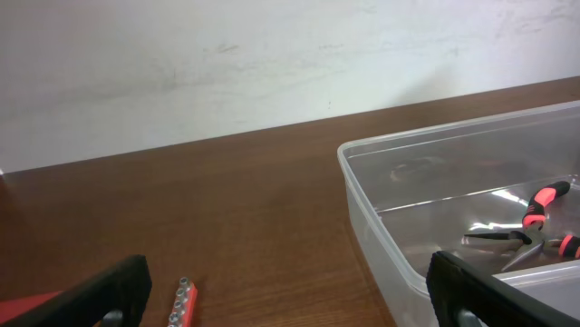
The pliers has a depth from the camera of 28.0 cm.
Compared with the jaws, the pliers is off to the right.
